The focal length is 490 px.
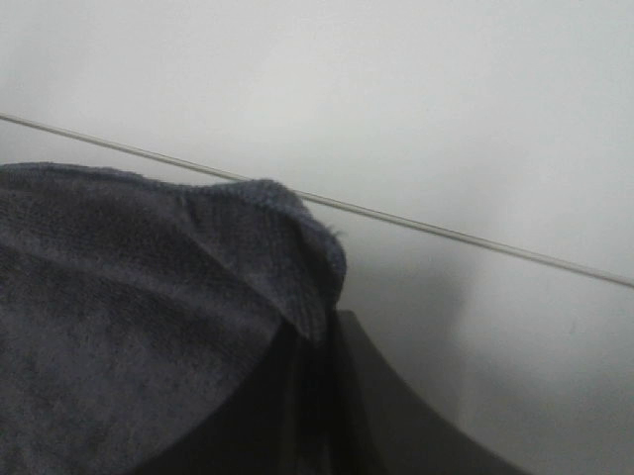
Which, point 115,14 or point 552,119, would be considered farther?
point 115,14

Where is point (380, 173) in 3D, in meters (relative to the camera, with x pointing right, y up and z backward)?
(0.025, 0.018, -0.192)

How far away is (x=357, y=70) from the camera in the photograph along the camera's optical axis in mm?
213

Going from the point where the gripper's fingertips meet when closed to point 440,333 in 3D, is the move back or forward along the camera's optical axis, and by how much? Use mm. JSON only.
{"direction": "forward", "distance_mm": 43}

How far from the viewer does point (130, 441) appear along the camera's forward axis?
0.177 meters

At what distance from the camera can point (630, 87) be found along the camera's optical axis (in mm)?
177

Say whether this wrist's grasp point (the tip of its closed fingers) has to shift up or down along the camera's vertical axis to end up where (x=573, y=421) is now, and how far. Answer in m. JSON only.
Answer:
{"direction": "down", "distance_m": 0.027}

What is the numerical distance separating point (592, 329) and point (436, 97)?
0.330 feet

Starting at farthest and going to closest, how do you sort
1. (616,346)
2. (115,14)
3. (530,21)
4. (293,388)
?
(115,14) > (530,21) > (616,346) > (293,388)

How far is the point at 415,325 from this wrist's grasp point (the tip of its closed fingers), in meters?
0.056

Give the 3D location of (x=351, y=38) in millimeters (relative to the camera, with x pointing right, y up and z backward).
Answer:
(15, 81, -221)

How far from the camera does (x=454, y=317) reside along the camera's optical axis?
16.4 centimetres

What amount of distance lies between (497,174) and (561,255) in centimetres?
3.5

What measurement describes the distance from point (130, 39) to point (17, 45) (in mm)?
81

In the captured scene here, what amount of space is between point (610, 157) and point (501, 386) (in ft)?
0.281

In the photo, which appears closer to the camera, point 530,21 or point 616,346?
point 616,346

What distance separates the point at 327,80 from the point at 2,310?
0.167 meters

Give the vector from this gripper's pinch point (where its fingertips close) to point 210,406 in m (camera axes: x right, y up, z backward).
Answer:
(-0.036, -0.031, -0.047)

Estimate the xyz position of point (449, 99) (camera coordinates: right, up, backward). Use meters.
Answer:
(0.052, 0.048, -0.196)

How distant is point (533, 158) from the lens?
17.7 cm

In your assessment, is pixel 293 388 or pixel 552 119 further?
pixel 552 119

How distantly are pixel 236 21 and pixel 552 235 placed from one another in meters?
0.176

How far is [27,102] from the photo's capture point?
27.0cm

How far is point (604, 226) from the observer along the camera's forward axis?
162mm

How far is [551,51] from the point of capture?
191 mm

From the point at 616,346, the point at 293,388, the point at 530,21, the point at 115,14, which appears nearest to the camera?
the point at 293,388

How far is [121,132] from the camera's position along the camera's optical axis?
240 mm
